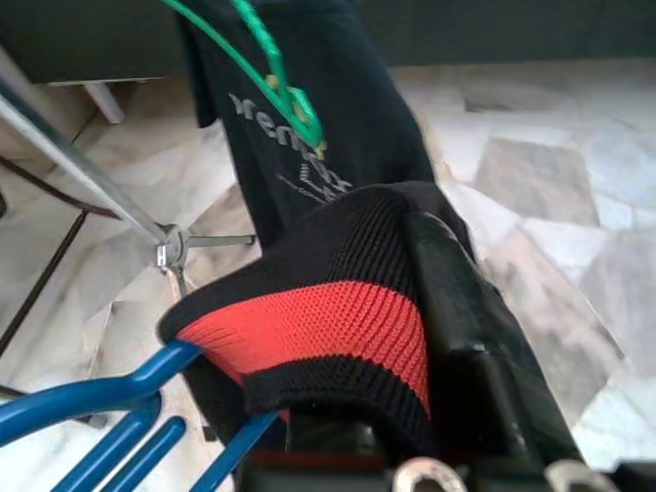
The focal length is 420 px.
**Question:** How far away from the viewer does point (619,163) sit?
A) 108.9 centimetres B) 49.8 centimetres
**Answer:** A)

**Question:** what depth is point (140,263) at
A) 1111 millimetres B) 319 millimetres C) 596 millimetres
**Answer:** A)

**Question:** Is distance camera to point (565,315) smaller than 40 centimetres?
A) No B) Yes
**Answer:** A)

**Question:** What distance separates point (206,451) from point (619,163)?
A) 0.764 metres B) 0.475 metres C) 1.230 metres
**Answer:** C)

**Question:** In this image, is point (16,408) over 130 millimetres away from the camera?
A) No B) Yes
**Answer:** A)

